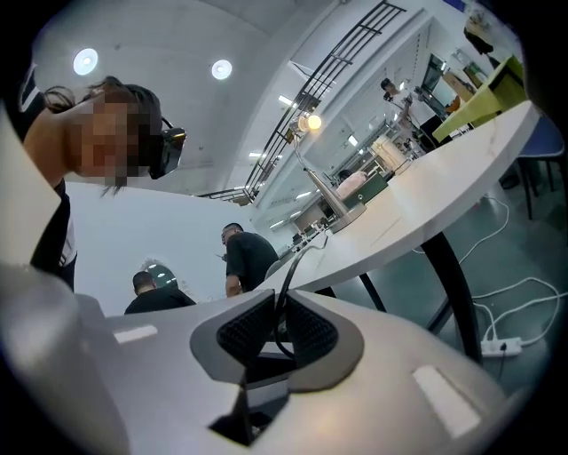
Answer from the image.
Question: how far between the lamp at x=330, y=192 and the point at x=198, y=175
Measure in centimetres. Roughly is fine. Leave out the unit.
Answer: 653

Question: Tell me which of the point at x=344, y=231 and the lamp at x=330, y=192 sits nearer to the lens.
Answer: point at x=344, y=231

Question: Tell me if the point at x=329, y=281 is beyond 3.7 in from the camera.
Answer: yes

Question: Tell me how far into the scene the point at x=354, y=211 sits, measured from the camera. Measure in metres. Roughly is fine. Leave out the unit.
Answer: 0.38

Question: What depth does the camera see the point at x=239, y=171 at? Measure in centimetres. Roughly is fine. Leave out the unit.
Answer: 627

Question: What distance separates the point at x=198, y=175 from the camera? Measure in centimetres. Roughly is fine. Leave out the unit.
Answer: 526

